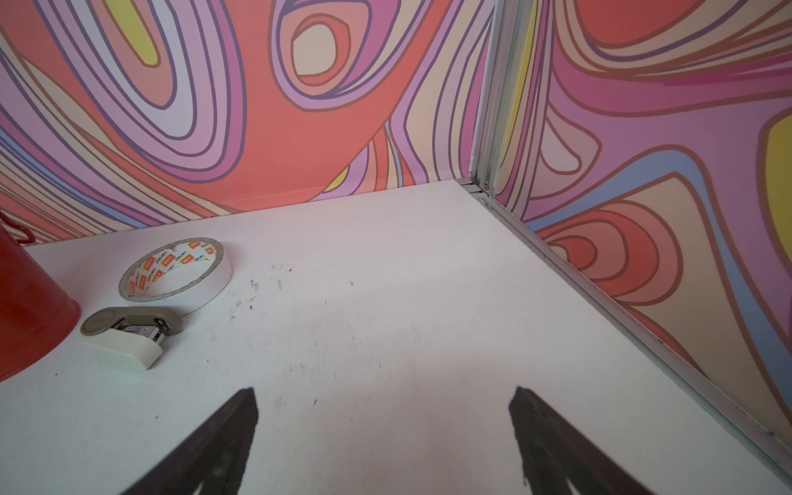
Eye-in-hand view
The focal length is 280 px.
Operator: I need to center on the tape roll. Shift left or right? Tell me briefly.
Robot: Left, no doubt.
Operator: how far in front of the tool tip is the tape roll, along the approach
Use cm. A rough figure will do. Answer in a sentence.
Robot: That'd be 20 cm.
